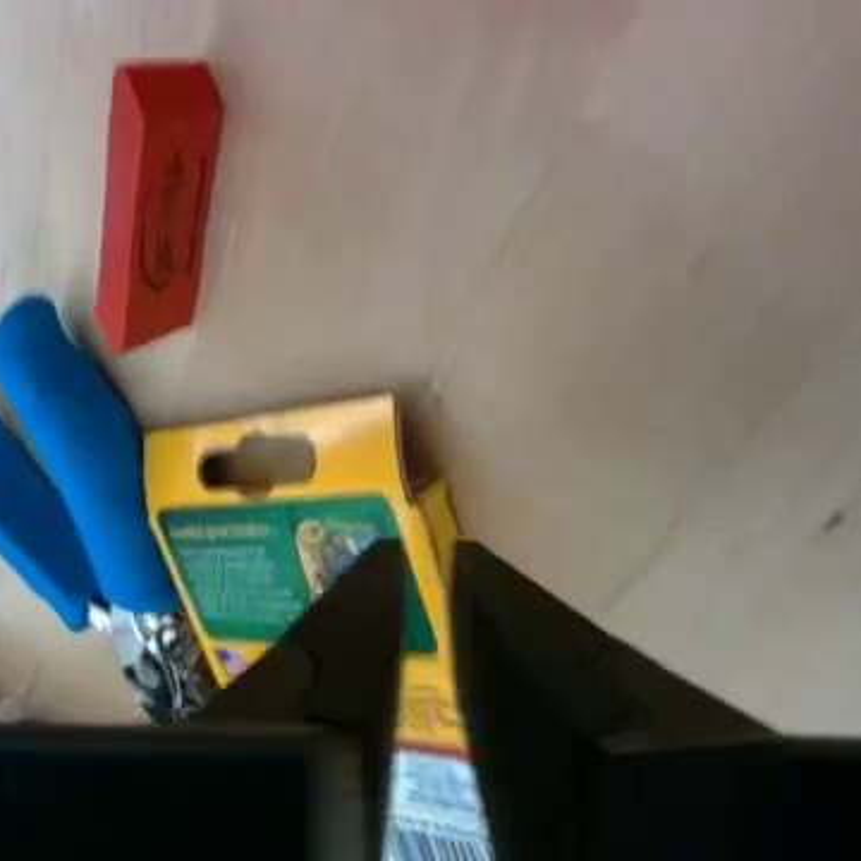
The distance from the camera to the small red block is 0.131 m.
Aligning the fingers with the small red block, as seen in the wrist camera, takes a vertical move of 0.048 m up.
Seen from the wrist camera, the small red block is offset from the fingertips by 0.042 m to the left.
